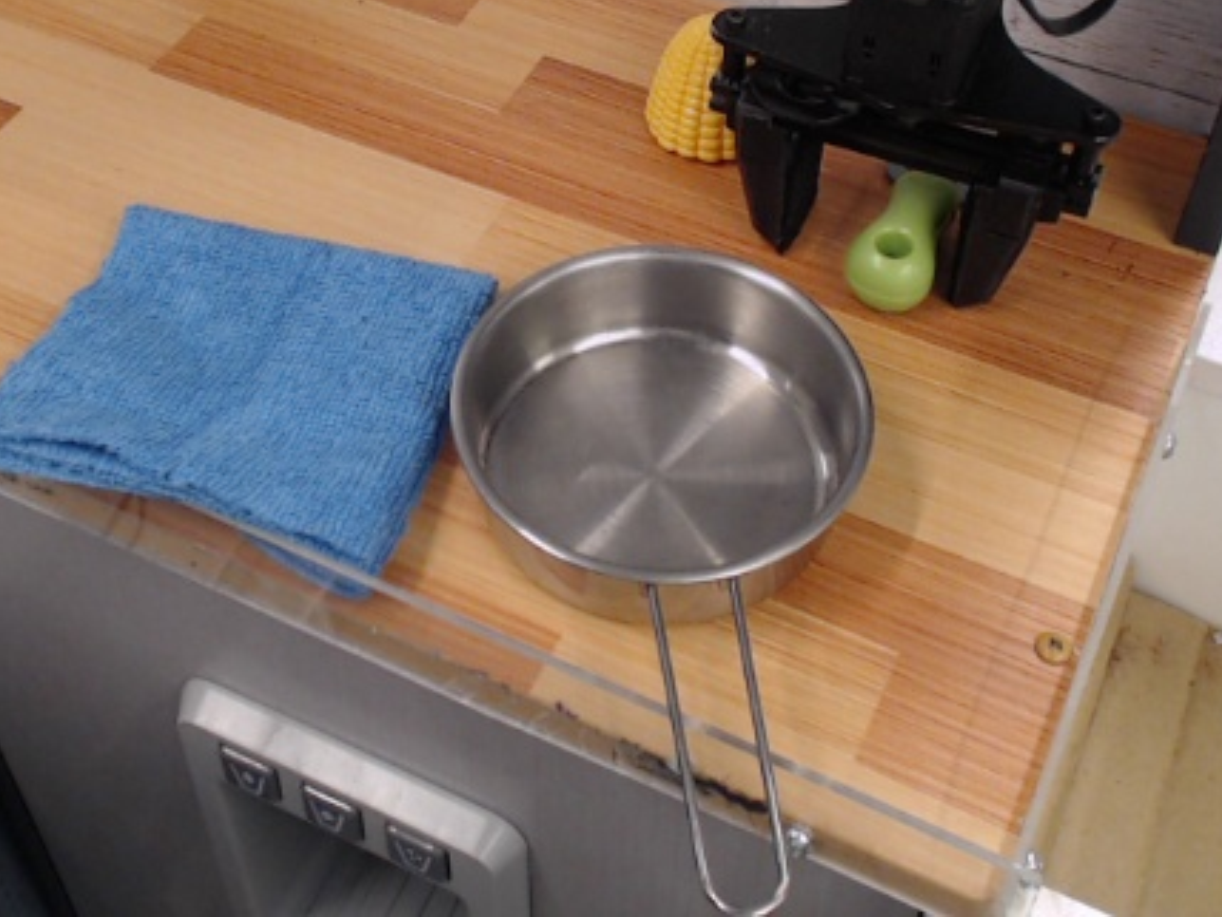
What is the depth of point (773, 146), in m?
0.449
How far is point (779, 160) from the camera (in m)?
0.452
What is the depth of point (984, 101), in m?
0.421
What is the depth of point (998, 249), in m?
0.441
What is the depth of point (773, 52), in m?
0.436
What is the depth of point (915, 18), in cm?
40.2
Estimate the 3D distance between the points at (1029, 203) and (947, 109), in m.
0.032
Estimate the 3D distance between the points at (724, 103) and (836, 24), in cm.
3.7
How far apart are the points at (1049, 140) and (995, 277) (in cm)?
4.2
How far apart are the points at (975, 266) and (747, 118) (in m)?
0.071
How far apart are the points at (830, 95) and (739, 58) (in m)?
0.026
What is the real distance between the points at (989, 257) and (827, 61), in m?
0.067
